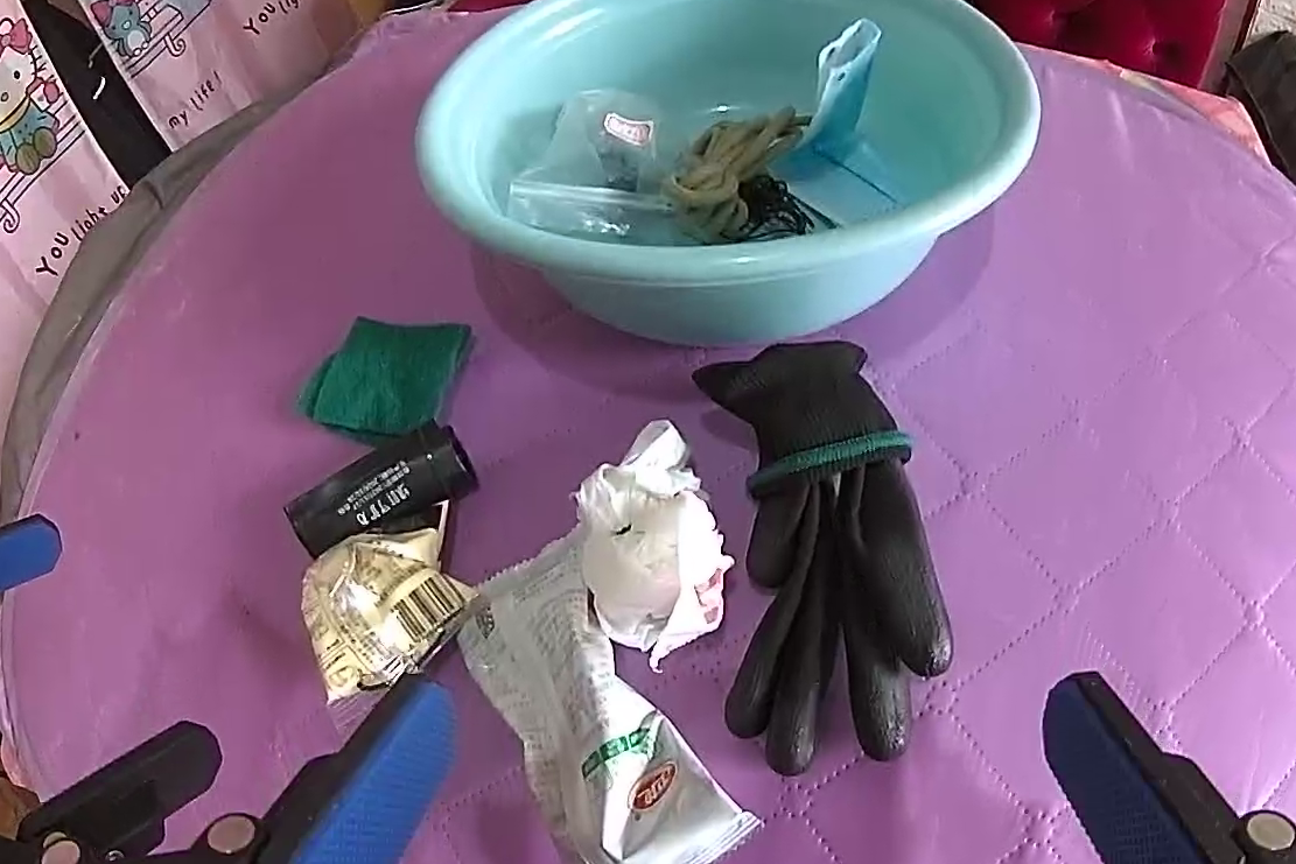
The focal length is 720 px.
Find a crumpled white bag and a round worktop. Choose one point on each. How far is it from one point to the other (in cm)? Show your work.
Crumpled white bag: at (652, 550), depth ≈ 22.1 cm
Round worktop: at (1177, 480), depth ≈ 26.5 cm
Offset across the image ≈ 21.1 cm
Depth offset = 26.5 − 22.1 = 4.4 cm
Distance = √(offset across the image² + depth offset²) = √(21.1² + 4.4²) = 21.6 cm
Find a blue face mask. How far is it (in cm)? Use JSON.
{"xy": [845, 90], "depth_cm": 30.3}
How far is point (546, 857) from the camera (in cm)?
21.7
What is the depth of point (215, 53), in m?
0.909
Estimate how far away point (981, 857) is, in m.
0.206
